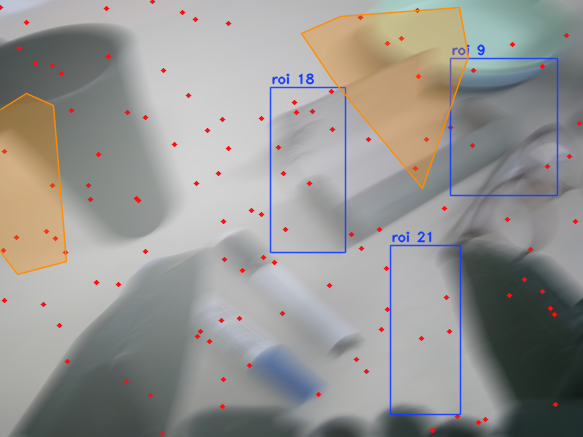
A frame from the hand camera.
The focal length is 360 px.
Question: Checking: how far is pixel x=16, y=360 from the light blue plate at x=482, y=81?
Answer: 392 mm.

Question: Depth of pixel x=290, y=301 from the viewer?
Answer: 204 mm.

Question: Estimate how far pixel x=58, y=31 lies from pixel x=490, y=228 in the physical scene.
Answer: 283 mm.

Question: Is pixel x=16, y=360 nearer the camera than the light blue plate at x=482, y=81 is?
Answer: Yep.

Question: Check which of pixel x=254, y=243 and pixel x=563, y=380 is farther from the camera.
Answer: Pixel x=254, y=243.

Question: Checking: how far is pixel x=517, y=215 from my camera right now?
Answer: 240 mm.

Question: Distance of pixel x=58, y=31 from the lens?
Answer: 197 mm.

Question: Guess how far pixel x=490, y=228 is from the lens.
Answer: 231 mm.

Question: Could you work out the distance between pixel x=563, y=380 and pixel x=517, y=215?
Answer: 209 mm.

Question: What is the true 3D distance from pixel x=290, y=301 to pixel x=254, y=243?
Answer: 51 mm.

